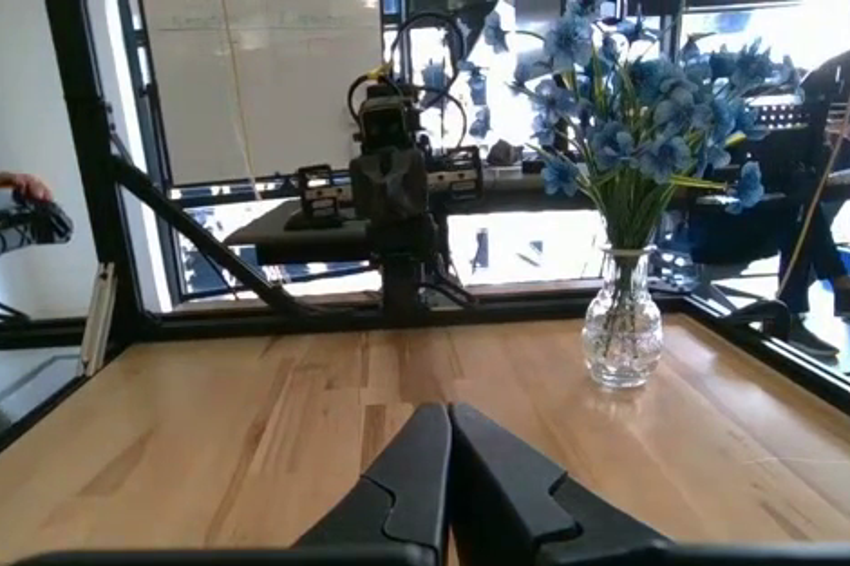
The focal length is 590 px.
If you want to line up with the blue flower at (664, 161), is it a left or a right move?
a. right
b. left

a.

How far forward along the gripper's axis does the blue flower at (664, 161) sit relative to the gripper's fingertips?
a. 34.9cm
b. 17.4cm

a.

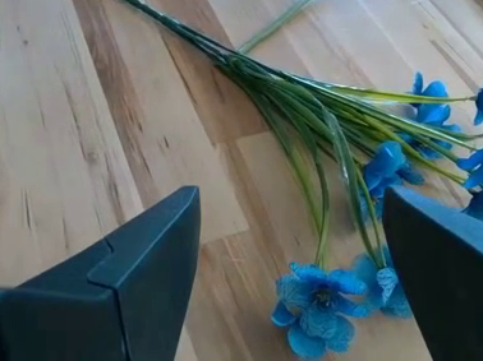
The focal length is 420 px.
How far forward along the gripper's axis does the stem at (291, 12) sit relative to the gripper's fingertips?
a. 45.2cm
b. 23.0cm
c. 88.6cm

b.

